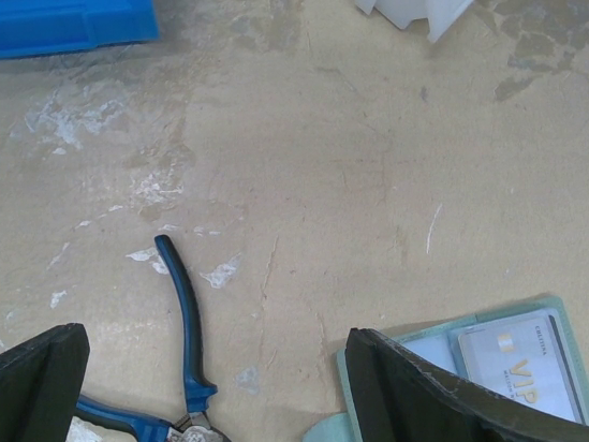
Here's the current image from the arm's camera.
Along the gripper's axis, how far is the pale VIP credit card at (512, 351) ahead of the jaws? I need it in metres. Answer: 0.070
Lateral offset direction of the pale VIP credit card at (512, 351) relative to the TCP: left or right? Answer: right
